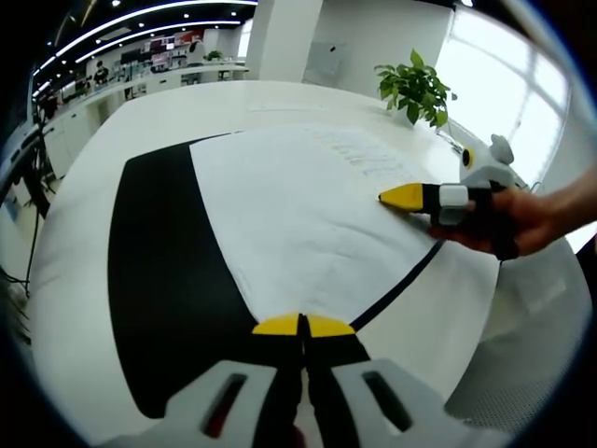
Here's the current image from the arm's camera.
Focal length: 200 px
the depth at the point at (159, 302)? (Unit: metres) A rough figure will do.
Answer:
It's roughly 0.11 m from the lens.
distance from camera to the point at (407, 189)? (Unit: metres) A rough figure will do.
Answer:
Close to 0.18 m.
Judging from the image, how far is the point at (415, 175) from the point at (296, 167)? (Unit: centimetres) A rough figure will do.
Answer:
approx 22 cm
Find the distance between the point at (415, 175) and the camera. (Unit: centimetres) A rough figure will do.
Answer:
The camera is 30 cm from the point at (415, 175).
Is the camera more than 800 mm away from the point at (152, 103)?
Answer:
Nope.
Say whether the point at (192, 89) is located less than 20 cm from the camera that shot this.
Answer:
Nope.
